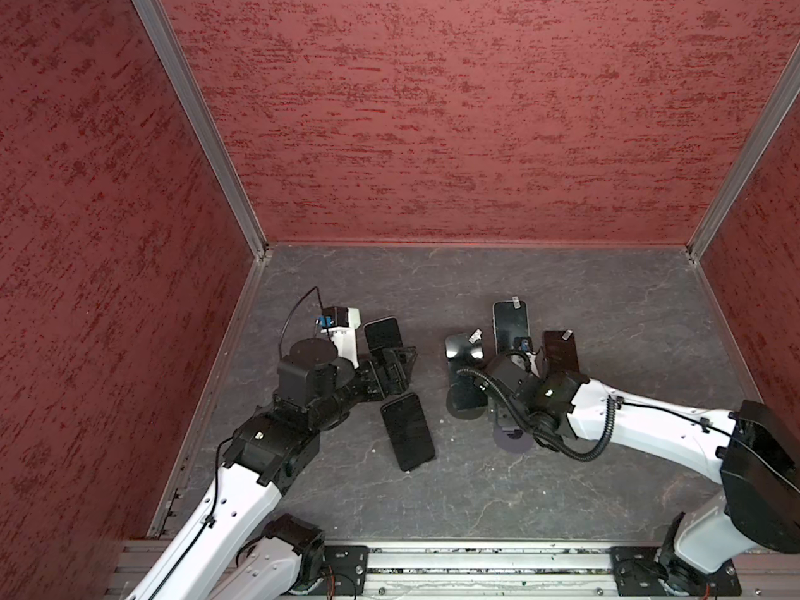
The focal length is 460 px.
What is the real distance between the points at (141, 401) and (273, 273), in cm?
44.4
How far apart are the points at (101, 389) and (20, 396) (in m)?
0.13
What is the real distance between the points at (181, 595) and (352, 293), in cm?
76.8
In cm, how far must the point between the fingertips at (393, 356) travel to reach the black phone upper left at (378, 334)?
16.8
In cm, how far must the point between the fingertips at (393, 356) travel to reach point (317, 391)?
20.5
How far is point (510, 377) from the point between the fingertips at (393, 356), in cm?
20.5
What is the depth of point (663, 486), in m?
0.85
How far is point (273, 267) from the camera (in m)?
1.20
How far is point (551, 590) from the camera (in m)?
0.74
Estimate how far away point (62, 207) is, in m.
0.65
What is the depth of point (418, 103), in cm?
94.6
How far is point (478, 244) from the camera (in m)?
1.27
